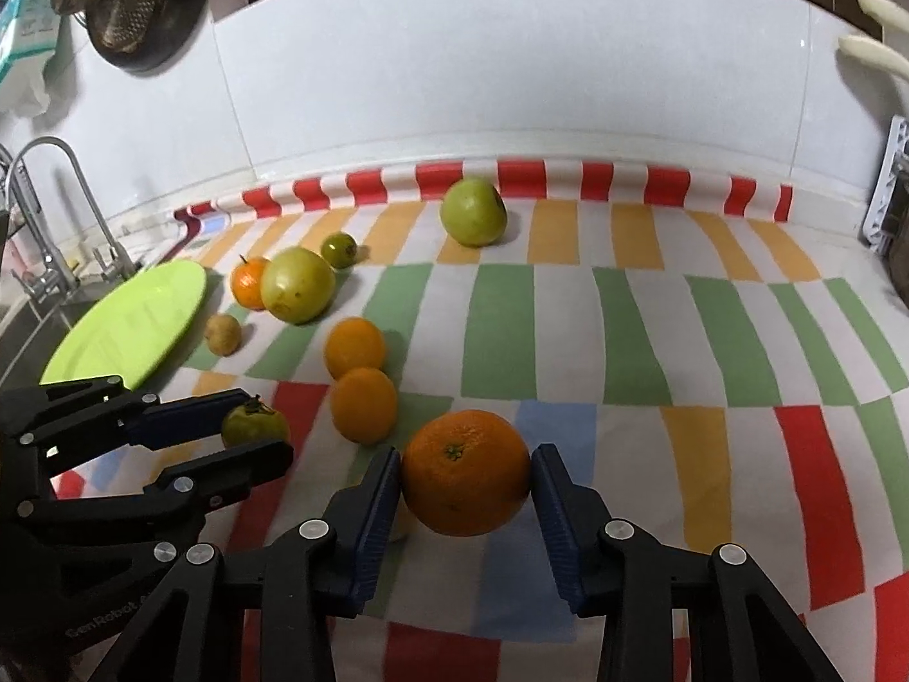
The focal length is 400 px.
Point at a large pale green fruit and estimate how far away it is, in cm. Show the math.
Position in the image: (472, 211)
Opposite edges: (444, 227), (501, 199)
Apparent span = sqrt((501 - 444)**2 + (227 - 199)**2) = 64 px
Actual span ~ 4.6 cm
Distance = focal length * actual span / apparent span = 400 * 4.6 / 64 = 28.7 cm
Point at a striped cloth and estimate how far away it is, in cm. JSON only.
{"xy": [704, 371], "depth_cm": 18.7}
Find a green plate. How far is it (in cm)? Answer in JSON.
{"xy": [132, 327], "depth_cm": 27.3}
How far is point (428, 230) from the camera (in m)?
0.32
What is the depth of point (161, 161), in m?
0.37
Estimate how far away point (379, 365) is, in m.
0.20
